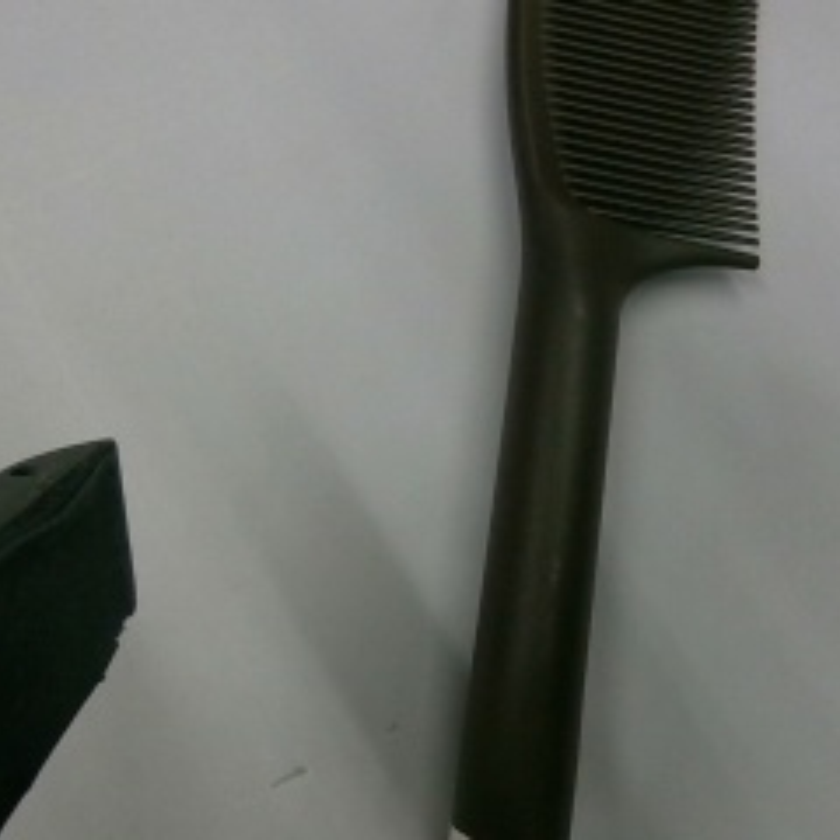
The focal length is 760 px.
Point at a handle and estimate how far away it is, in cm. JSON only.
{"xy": [523, 708], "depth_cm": 11.8}
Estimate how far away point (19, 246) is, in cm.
14.6
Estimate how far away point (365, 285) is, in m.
0.147
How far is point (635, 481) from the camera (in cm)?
14.2
